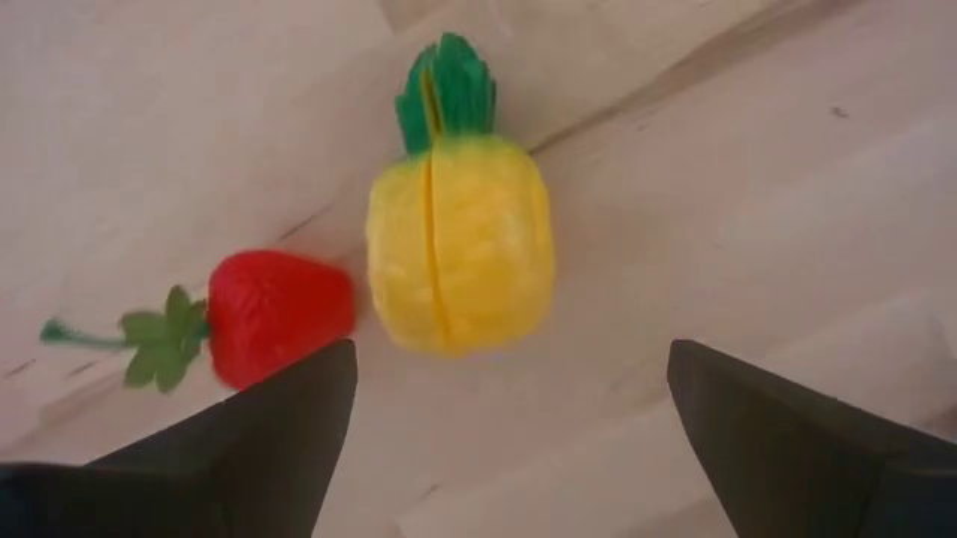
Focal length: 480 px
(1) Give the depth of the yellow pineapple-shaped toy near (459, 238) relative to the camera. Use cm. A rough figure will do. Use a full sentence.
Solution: The distance between the lens and the yellow pineapple-shaped toy near (459, 238) is 11 centimetres.
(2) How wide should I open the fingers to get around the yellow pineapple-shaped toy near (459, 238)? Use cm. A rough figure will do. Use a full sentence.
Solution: Width-wise, the yellow pineapple-shaped toy near (459, 238) comes in at 4 centimetres.
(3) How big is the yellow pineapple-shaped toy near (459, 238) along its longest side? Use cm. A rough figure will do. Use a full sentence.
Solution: The overall length of the yellow pineapple-shaped toy near (459, 238) works out to 8 centimetres.
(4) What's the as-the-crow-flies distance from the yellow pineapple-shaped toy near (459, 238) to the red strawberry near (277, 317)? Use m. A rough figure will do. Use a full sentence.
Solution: The real-world distance between the yellow pineapple-shaped toy near (459, 238) and the red strawberry near (277, 317) is approximately 0.06 metres.
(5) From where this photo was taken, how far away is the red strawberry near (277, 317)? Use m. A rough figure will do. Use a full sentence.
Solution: The camera is separated from the red strawberry near (277, 317) by 0.13 metres.
